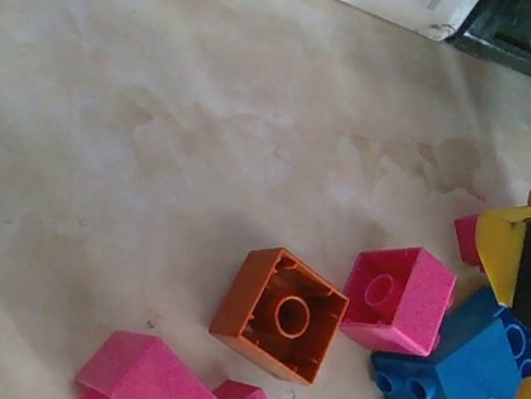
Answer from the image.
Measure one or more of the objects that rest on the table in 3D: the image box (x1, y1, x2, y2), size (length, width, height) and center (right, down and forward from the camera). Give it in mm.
brown toy brick: [210, 249, 348, 384]; [35, 34, 24]; [2, 38, 194] mm

